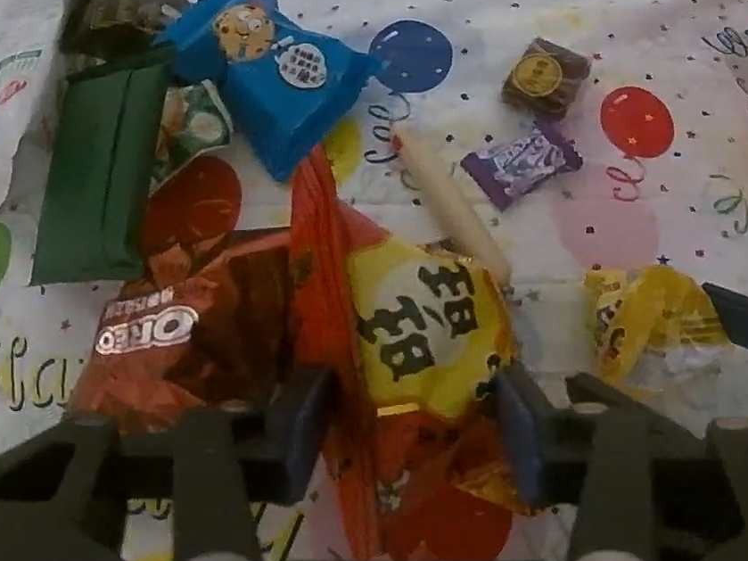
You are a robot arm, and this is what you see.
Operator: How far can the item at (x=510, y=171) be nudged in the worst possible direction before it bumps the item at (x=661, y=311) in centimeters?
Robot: 4.5
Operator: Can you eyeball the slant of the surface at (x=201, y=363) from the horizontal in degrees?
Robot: 36
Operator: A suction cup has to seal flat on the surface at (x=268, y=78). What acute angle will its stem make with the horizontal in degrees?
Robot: 58
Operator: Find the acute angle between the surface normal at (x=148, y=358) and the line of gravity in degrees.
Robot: 25
